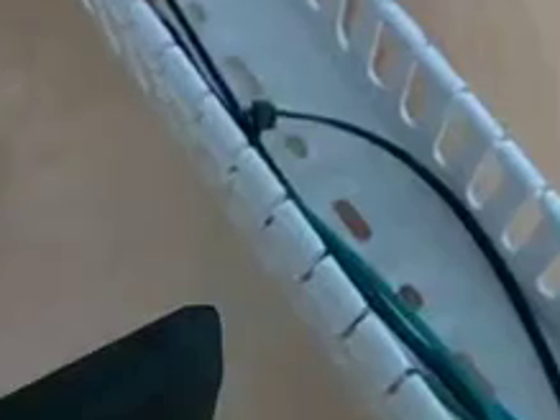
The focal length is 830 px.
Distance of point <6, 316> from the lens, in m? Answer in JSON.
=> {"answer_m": 0.197}
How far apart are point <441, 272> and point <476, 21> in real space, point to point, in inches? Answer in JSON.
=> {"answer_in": 3.0}
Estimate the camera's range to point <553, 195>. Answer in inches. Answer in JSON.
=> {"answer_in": 8.0}
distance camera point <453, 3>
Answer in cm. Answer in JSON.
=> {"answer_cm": 23.1}
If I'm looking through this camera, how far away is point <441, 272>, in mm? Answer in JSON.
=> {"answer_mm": 200}
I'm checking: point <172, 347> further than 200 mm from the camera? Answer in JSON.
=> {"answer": false}
